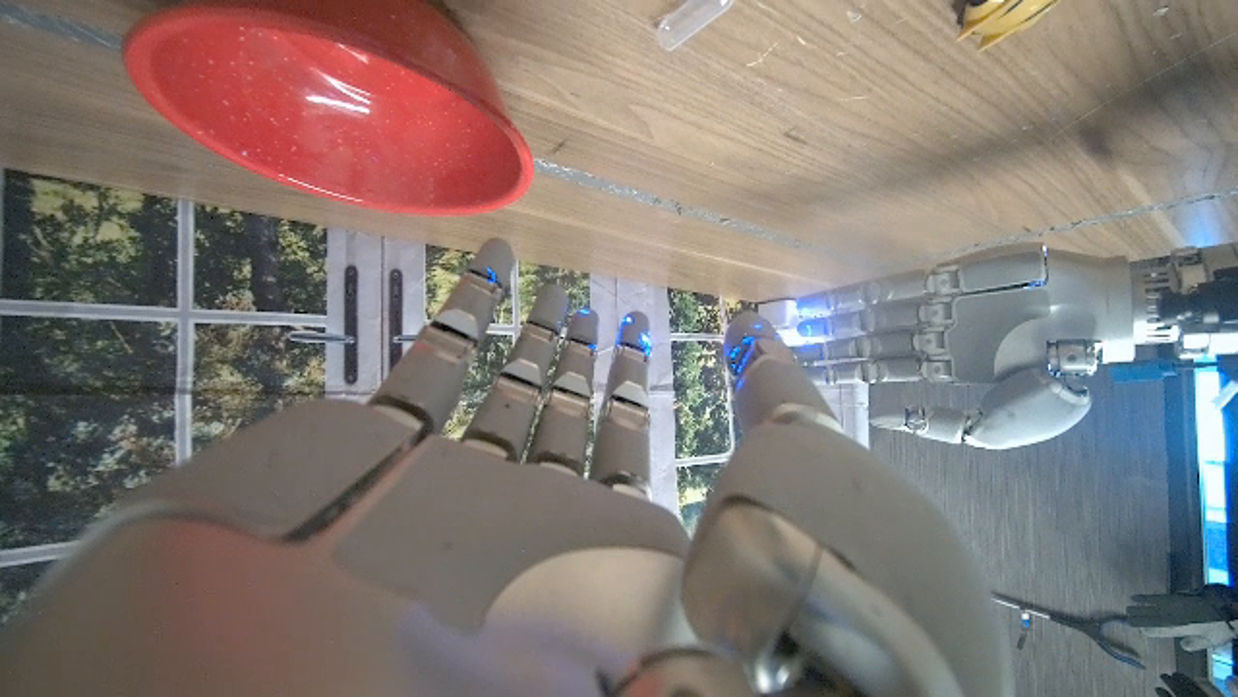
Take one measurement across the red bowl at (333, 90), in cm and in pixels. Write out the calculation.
True size ≈ 14.9 cm
Edge pixels: (155, 107), (503, 107)
Size in the image = 503 - 155 = 348 px
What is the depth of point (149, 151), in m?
0.332
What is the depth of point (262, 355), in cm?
45.3
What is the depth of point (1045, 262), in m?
0.275
